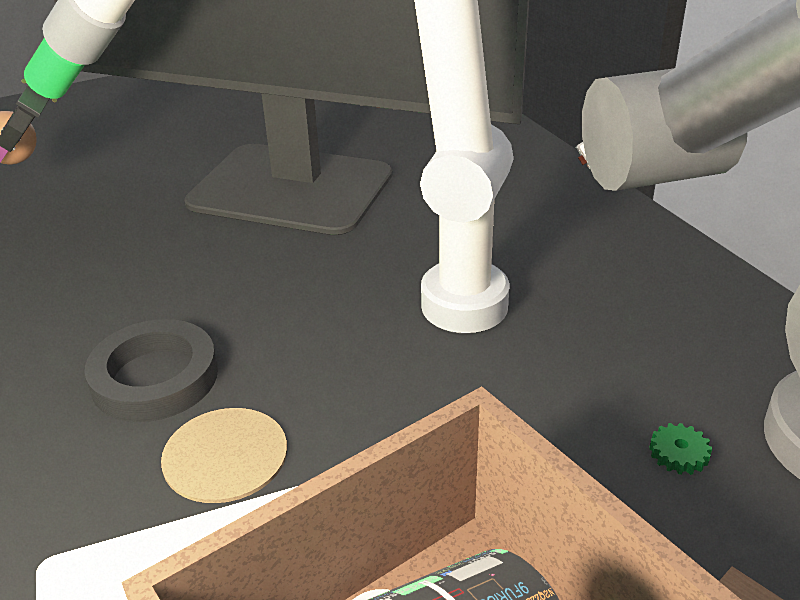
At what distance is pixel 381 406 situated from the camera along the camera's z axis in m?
0.761

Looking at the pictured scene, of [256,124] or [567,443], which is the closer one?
[567,443]

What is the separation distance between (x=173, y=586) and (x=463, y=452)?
213mm

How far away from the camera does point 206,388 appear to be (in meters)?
0.776

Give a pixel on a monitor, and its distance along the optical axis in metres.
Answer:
(296, 74), 0.972 metres

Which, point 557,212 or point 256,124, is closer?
point 557,212

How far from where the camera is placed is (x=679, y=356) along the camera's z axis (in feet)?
2.639

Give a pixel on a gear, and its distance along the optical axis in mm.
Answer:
[680,448], 698 mm

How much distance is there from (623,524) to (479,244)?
35.0cm

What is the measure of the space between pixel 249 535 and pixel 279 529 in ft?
0.069

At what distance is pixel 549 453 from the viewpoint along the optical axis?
1.799ft

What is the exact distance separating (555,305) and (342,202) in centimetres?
29.7

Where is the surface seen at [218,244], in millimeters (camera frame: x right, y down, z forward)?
(-204, -62, 977)

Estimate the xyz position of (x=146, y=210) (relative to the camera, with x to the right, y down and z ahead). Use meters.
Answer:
(-0.303, -0.107, 1.041)

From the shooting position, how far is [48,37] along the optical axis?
0.822m

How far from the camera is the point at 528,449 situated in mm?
556

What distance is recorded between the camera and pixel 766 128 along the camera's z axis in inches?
125.91

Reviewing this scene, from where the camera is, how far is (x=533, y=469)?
56.0cm

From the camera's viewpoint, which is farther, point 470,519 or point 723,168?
point 723,168
